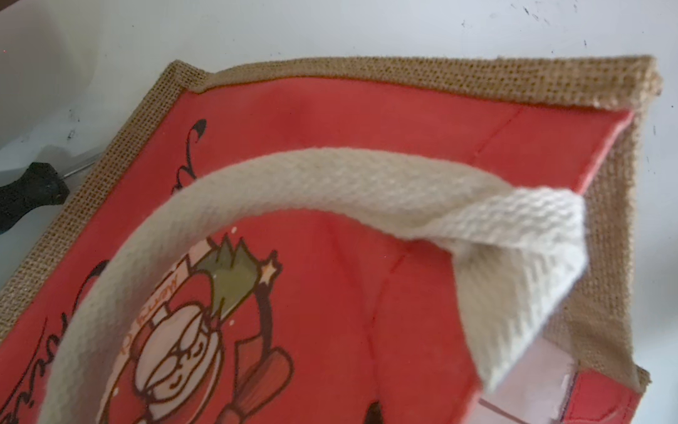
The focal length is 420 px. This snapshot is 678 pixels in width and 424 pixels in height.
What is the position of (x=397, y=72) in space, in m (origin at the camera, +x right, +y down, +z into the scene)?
(0.019, -0.043, 0.132)

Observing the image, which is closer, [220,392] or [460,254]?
[460,254]

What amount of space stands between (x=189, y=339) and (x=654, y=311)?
0.508m

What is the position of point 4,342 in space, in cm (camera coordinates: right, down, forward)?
(-15.5, 5.6, 22.7)

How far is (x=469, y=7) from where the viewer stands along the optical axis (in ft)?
1.416

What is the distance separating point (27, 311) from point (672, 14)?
0.769 meters

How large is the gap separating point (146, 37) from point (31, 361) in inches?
9.25

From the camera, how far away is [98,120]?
32.8cm

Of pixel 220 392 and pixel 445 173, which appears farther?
pixel 220 392

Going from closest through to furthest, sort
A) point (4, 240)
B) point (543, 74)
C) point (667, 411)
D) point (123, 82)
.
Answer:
point (543, 74)
point (4, 240)
point (123, 82)
point (667, 411)

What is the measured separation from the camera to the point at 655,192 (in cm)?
46.9

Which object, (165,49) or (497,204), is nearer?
(497,204)

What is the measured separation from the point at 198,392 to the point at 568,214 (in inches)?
4.35

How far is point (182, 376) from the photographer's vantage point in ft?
0.447

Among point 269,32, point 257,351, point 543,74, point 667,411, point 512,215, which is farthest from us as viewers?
point 667,411

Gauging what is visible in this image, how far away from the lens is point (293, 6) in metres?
0.380

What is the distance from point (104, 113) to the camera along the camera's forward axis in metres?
0.330

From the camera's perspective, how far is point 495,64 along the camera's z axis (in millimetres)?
106

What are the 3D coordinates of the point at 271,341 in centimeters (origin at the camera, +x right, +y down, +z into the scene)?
(-1.7, 3.2, 12.0)

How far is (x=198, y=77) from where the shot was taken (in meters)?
0.248

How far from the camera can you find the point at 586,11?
48.3cm

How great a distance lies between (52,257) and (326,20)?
0.272 metres
